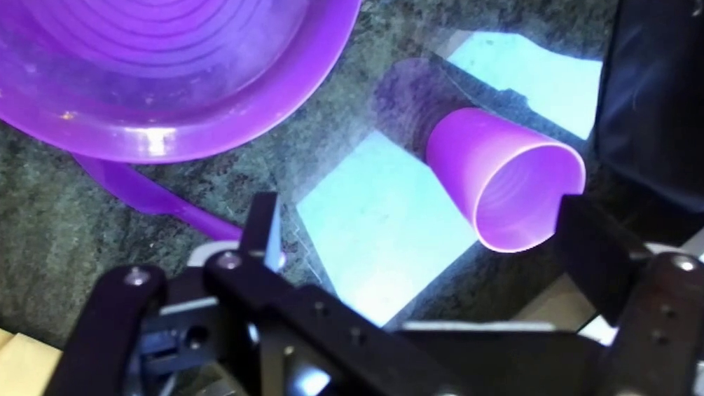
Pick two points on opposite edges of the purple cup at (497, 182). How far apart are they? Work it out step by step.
Actual size ≈ 7.5 cm
Endpoints: (476, 232), (522, 125)
Size in pixels = √((522 − 476)² + (232 − 125)²) = 116 px
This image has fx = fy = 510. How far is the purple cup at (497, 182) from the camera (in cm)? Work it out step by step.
Depth = focal length × actual size ÷ size in pixels = 510 × 7.5 ÷ 116 = 33.0 cm
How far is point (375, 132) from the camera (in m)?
0.35
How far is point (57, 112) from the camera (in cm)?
22.8
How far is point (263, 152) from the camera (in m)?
0.34
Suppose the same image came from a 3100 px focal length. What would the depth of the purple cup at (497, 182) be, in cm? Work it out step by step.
Depth = focal length × actual size ÷ size in pixels = 3100 × 7.5 ÷ 116 = 200.4 cm
